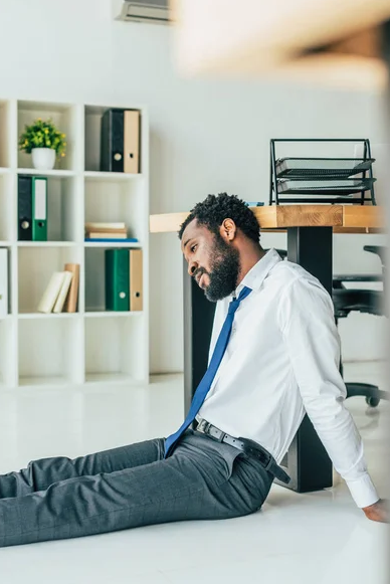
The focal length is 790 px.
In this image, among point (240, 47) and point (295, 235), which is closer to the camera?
point (240, 47)

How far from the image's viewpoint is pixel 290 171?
2450 millimetres

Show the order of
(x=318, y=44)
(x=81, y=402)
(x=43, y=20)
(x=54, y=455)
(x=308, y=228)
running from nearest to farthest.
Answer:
(x=318, y=44) → (x=308, y=228) → (x=54, y=455) → (x=81, y=402) → (x=43, y=20)

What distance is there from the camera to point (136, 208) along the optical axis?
191 inches

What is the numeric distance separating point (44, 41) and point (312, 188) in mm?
2942

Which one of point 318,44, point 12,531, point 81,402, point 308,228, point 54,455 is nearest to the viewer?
point 318,44

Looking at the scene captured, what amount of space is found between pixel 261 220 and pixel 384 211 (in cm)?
202

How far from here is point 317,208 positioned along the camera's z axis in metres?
2.25

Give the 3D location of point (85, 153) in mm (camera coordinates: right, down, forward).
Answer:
(-685, -871, 4956)

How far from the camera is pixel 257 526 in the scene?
2.04 m

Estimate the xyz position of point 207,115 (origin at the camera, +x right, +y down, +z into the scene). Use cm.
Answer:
(8, -118, 526)

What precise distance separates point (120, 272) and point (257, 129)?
4.88ft

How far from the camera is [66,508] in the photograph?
6.02 feet

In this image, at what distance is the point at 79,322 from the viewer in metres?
4.61

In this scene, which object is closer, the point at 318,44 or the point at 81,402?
the point at 318,44

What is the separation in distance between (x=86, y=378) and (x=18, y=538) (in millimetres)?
2998

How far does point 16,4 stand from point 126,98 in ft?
2.82

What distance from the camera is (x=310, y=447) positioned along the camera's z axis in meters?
2.36

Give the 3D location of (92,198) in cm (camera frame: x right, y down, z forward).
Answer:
(-65, -59, 500)

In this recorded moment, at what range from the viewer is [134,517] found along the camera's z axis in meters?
1.91

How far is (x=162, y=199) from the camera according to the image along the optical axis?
203 inches

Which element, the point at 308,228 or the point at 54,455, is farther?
the point at 54,455

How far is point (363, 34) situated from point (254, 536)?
1.81 m
